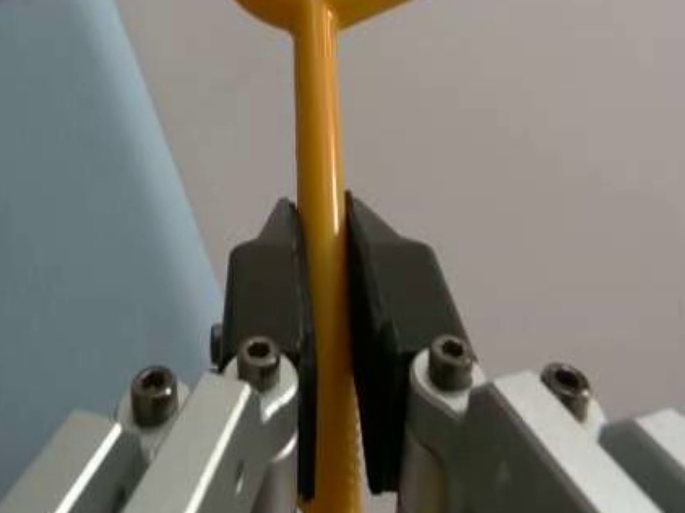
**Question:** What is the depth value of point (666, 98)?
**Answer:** ~79.5 centimeters

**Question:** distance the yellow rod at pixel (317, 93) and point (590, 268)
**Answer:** ~73.0 centimeters

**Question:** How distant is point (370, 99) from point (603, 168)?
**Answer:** ~33.3 centimeters

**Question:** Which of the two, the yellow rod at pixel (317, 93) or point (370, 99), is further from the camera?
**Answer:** Point (370, 99)

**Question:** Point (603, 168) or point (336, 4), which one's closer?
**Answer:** Point (336, 4)

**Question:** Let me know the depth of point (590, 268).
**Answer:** ~78.0 centimeters

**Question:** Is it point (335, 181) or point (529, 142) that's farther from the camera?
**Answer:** Point (529, 142)

